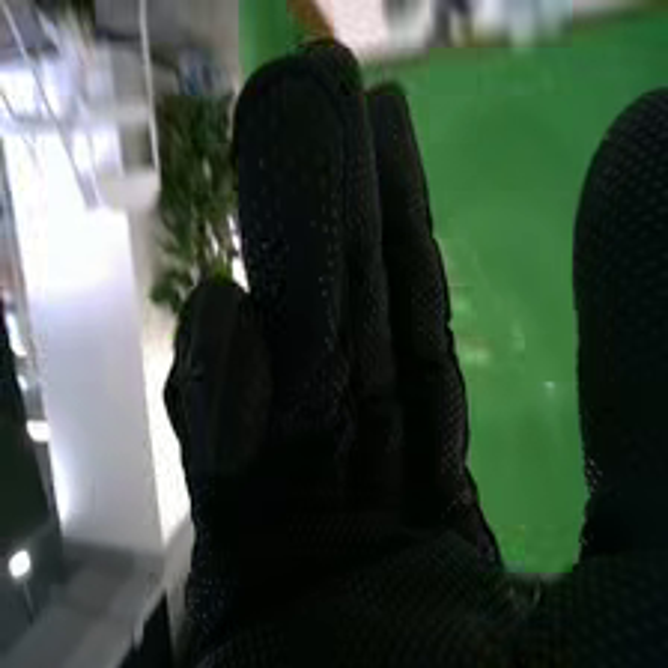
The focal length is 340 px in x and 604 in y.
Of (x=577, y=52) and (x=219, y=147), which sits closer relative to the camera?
(x=577, y=52)

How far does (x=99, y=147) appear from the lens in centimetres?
222.0

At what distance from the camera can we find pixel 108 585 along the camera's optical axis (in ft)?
8.946

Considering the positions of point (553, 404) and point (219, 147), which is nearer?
point (553, 404)

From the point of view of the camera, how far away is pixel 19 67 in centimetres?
220.4

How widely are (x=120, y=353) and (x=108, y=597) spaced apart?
1.124 m

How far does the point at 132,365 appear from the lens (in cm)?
253.4

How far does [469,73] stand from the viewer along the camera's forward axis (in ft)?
3.579

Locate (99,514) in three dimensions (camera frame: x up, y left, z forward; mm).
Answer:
(-845, 1949, 2742)

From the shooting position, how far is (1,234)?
267.8cm

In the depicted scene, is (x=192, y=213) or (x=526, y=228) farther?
(x=192, y=213)

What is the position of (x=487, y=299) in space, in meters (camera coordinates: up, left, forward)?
(0.062, -0.519, 1.159)

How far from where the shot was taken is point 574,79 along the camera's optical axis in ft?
3.381

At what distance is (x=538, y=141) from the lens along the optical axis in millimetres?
1068

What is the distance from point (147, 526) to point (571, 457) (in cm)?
288.0

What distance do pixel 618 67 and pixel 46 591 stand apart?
4.030m

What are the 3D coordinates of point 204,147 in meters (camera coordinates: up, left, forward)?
(0.774, 0.992, 2.506)

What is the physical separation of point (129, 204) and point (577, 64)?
2.489m

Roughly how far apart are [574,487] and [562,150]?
664 millimetres

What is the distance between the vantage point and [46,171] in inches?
93.89

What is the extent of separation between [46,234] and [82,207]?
33.3 cm
